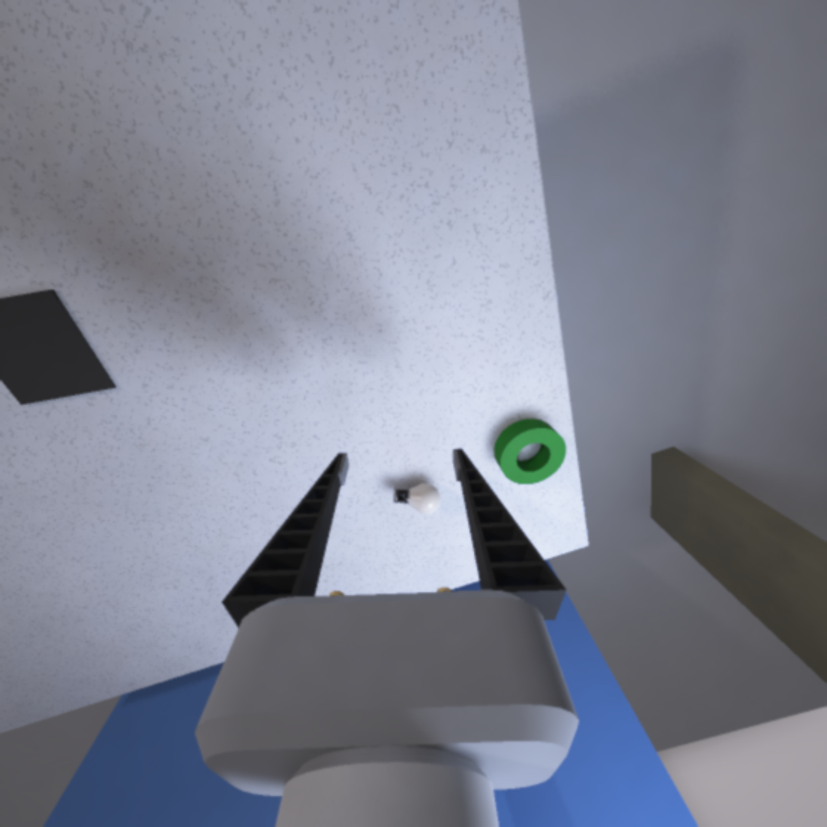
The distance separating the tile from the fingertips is 265 millimeters.
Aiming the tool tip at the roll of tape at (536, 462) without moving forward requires 128 millimeters to the right and 72 millimeters down.
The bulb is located 109 millimeters from the end effector's fingertips.
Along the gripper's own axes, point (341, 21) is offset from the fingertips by 29 millimeters to the left, 216 millimeters up and 99 millimeters forward.
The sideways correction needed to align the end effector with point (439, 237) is 27 millimeters to the right.
